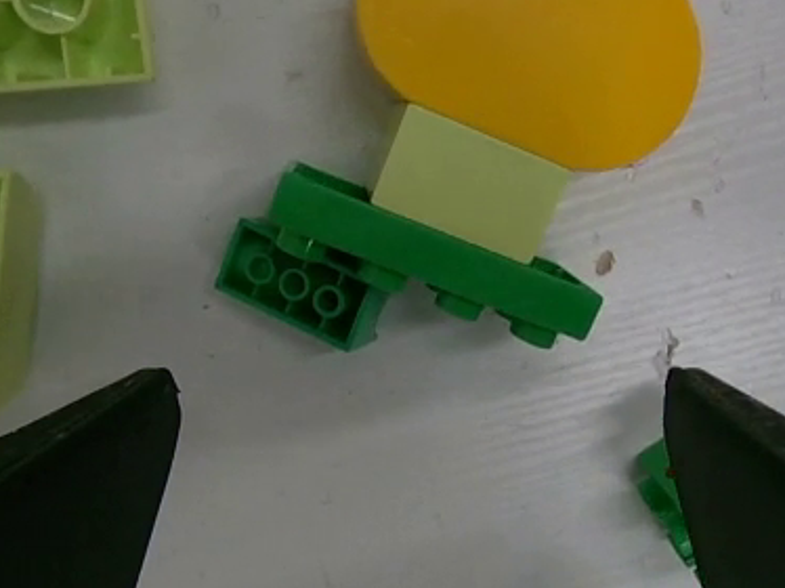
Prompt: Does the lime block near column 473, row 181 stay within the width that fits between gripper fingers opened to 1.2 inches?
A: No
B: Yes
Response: B

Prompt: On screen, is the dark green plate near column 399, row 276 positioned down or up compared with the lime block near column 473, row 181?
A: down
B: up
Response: A

